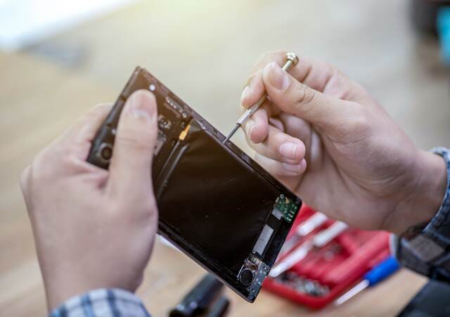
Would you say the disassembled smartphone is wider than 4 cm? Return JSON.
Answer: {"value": true}
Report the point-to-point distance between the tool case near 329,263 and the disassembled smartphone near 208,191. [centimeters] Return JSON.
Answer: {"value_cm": 13.9}
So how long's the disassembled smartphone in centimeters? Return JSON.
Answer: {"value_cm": 13.7}
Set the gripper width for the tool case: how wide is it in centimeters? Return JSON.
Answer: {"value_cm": 9.1}
